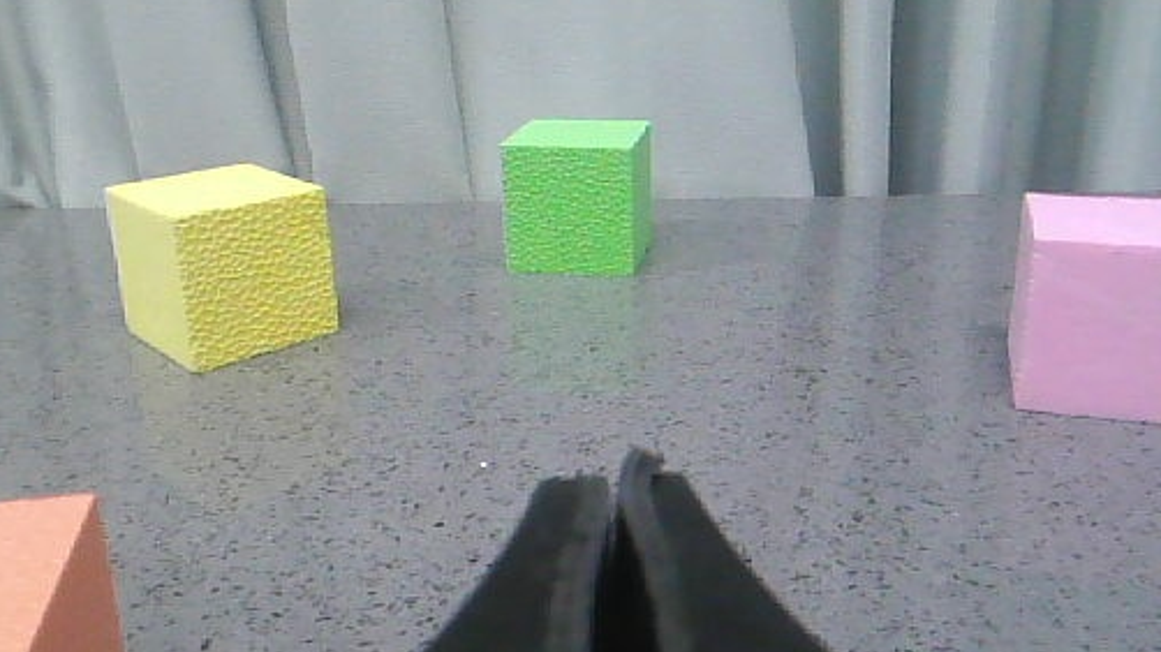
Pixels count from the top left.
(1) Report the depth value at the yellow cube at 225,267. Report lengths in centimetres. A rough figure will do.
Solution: 41 cm
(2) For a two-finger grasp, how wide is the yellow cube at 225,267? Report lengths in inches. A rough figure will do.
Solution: 3 in
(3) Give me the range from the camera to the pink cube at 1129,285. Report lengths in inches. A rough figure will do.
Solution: 14 in
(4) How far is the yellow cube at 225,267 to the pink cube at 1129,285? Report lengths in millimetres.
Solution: 307 mm
